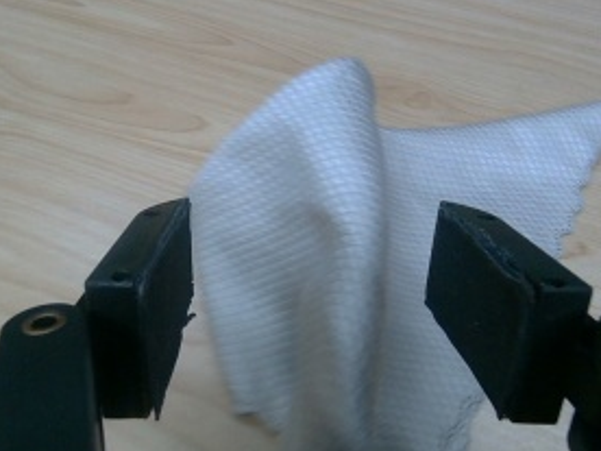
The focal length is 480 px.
How far is the spot at [123, 345] from where the picture was taken? About 6.9 centimeters
How far is the spot at [229, 419] from where the picture was taken? About 14.6 centimeters
How far is the spot at [96, 229] from where the picture was taken? About 18.0 centimeters
How far is the spot at [369, 181] from where the picture was taken? About 12.1 centimeters
How far is the spot at [414, 92] from where the picture was taken? About 23.9 centimeters
How far is the spot at [16, 11] from where the picture was taken? About 26.2 centimeters
